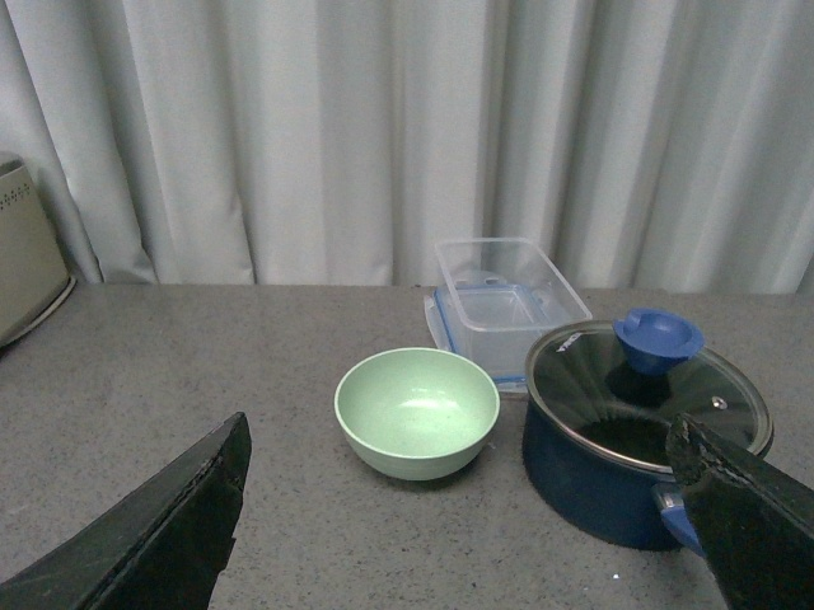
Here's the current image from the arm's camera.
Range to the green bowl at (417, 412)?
471 mm
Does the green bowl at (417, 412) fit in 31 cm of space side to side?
Yes
